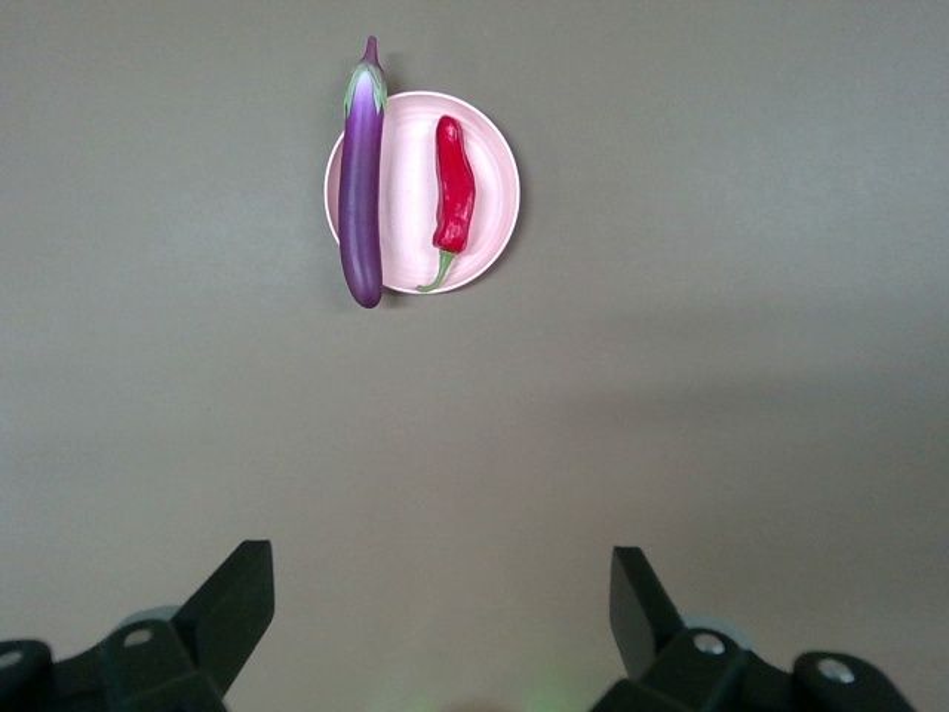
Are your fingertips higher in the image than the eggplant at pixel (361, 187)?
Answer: No.
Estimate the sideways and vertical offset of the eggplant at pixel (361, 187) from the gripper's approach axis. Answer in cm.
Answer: Left by 10.1 cm; up by 19.3 cm.
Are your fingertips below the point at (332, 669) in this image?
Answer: No.
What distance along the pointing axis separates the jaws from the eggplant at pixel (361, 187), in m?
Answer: About 0.393 m.
